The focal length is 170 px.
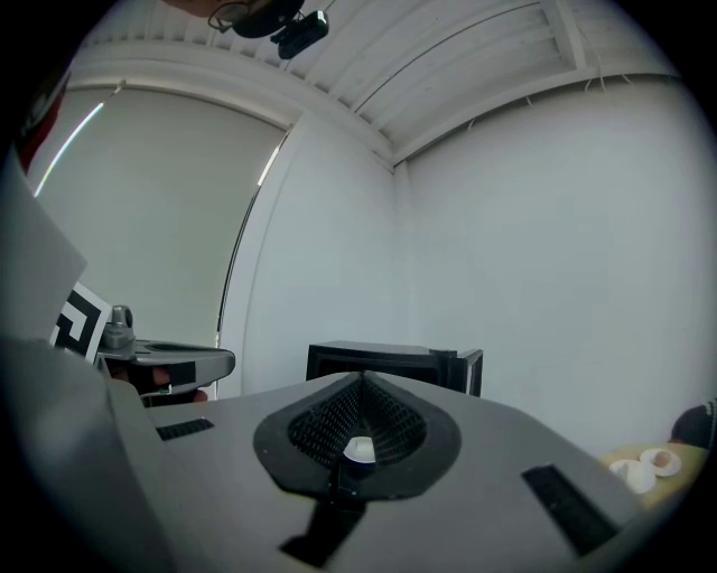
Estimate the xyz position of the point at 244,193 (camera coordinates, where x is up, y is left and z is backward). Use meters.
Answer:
(0.614, 0.751, -0.882)

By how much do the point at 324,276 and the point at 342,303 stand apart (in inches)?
7.76

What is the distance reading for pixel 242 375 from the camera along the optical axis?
62.0 cm

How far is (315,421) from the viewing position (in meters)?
0.06

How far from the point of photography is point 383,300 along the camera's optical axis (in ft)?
4.11

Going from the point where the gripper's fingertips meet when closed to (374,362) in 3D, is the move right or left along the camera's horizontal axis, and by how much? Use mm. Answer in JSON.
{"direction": "right", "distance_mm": 47}

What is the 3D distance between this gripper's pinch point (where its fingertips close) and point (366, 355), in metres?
0.38

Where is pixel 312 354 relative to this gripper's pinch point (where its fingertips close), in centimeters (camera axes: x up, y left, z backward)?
(-14.5, 13.8, -36.5)

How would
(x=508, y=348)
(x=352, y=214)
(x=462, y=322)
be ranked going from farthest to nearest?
(x=352, y=214) → (x=462, y=322) → (x=508, y=348)

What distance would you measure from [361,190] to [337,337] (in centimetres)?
113.7

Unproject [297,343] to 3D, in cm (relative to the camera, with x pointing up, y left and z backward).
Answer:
(-28.6, 32.5, -81.4)

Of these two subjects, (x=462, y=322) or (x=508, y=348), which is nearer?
(x=508, y=348)

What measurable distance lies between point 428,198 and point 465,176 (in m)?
0.36

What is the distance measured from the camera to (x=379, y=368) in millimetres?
455

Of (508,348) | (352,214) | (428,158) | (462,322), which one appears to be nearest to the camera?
(508,348)

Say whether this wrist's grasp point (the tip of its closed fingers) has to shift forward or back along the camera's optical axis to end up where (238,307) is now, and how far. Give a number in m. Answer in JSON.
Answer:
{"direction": "forward", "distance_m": 0.541}

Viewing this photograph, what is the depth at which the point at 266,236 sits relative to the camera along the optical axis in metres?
0.77

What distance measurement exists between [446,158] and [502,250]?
1.03 meters

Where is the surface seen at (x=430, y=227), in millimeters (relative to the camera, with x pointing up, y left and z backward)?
(475, -554, -1239)

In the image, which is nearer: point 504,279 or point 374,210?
point 504,279

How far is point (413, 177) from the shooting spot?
4.831 ft

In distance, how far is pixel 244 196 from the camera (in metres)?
0.88

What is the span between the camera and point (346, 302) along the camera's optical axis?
3.415 feet

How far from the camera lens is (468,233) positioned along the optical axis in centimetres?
100.5

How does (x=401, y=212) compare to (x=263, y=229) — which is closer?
(x=263, y=229)

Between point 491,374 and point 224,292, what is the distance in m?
1.55

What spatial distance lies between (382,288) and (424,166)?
1.29 m
